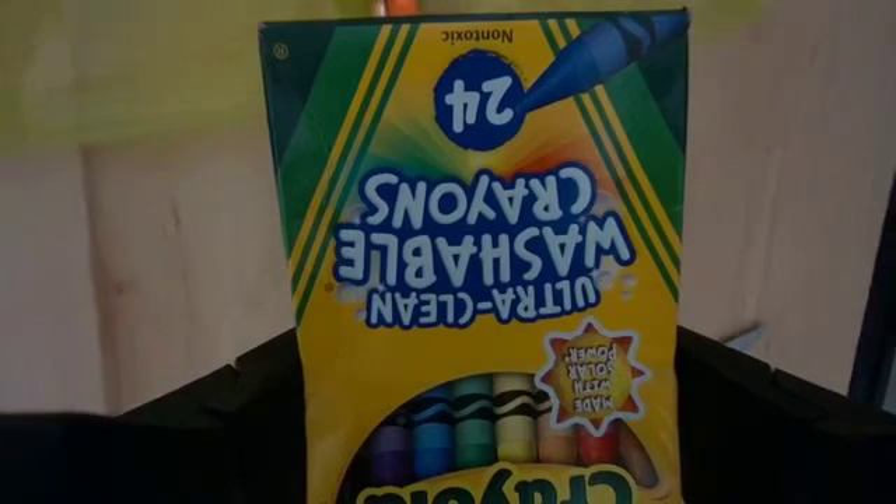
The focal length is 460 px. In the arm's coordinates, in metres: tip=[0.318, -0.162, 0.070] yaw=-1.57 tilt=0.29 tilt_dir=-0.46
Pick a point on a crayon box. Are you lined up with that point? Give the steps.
Crayon box: pixel (476, 266)
Where the gripper would land: (493, 334)
Gap right in the image: about -0.008 m
Gap up in the image: about 0.019 m
Image right, in the arm's axes = (cos(yaw), sin(yaw)) = (cos(-1.57), sin(-1.57)) = (0.001, -1.000)
Image up, in the arm's axes = (-sin(yaw), cos(yaw)) = (1.000, 0.001)
Move = gap right * image right + gap up * image up = -0.008 * (0.001, -1.000) + 0.019 * (1.000, 0.001) = (0.019, 0.008) m
Goal = tip + move = (0.318, -0.162) + (0.019, 0.008) = (0.337, -0.154) m
Length of the move = sqrt(0.019^2 + 0.008^2) = 0.021 m
Lined up (within 0.02 m)? 0.021 >= 0.02, so no
